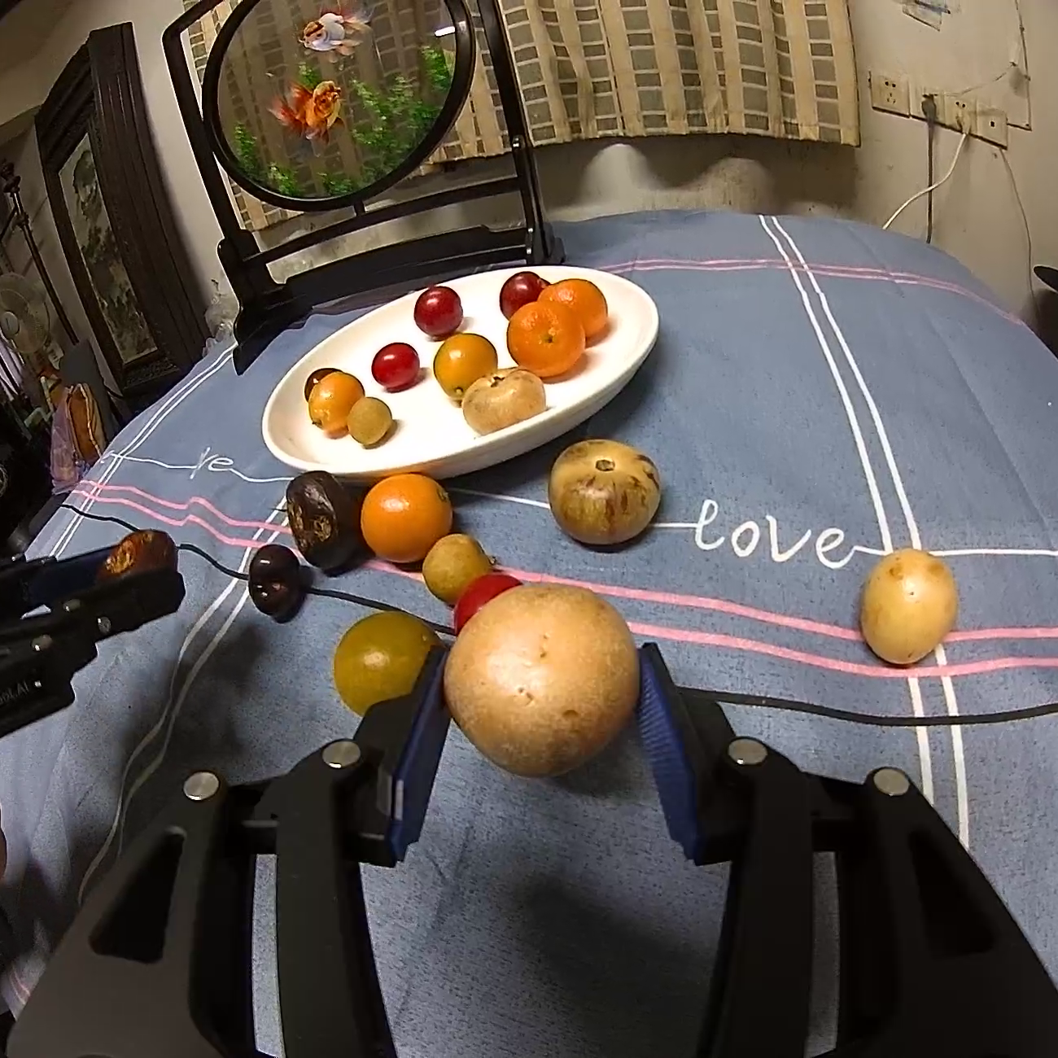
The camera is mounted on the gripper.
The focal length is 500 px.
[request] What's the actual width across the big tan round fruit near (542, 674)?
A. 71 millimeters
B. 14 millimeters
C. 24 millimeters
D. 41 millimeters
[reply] D. 41 millimeters
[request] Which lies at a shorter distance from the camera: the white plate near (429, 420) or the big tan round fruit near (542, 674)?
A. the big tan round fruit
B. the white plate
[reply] A. the big tan round fruit
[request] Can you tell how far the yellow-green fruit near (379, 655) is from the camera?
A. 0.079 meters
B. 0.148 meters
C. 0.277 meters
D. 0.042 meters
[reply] B. 0.148 meters
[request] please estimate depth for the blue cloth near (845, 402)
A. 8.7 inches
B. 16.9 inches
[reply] A. 8.7 inches
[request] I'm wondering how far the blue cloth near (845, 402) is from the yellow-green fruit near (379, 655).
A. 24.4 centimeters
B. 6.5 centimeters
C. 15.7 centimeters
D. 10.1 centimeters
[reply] A. 24.4 centimeters
